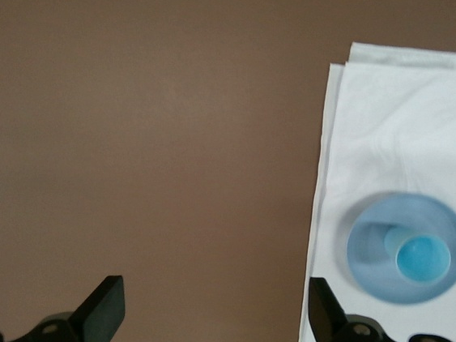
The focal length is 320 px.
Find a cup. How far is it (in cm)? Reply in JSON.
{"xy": [422, 257], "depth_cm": 49.9}
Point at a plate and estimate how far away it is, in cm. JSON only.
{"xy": [371, 255], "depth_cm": 54.9}
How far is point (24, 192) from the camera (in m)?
0.617
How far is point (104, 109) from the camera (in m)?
0.577
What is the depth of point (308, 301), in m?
0.155
